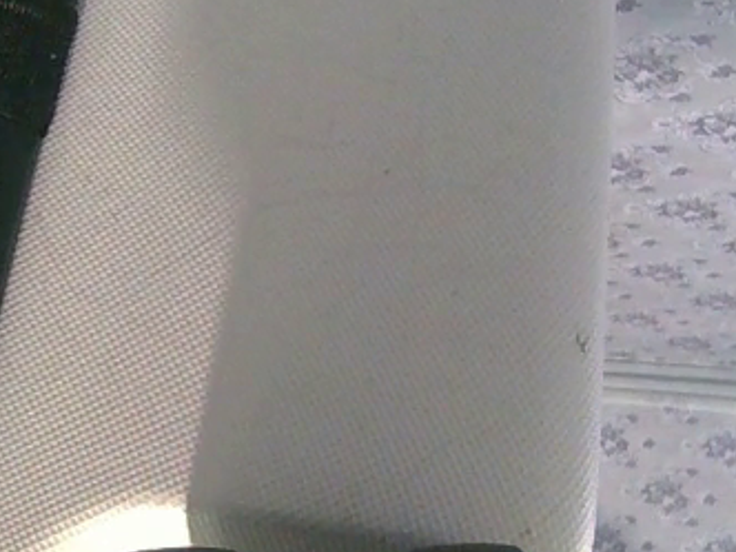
<question>Tell me the distance between the camera and the point at [227, 287].</question>
<answer>5.0 in</answer>
<question>What's the depth to the point at [111, 63]?</question>
<answer>5.4 in</answer>
<question>If you measured from the camera, would the point at [309, 426] or the point at [287, 5] be closer?</question>
<answer>the point at [309, 426]</answer>
<question>Next, the distance between the point at [287, 5] and the point at [542, 185].</question>
<answer>2.0 in</answer>
<question>what is distance of the point at [256, 222] to the camera</question>
<answer>5.1 in</answer>
<question>How much is the distance from the point at [227, 287] to the point at [309, 426]?</question>
<answer>1.0 in</answer>
